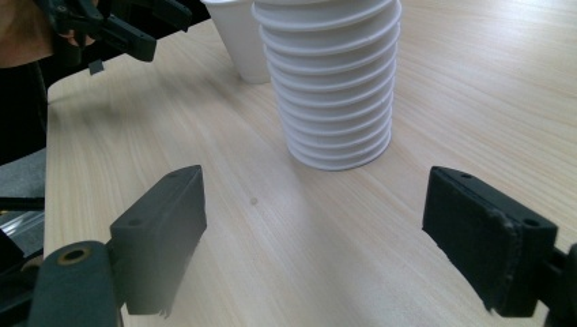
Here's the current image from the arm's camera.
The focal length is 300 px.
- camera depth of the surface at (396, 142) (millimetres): 233
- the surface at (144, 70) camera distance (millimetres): 419
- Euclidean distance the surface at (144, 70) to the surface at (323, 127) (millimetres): 336
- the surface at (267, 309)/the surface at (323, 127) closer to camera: surface at (267, 309)
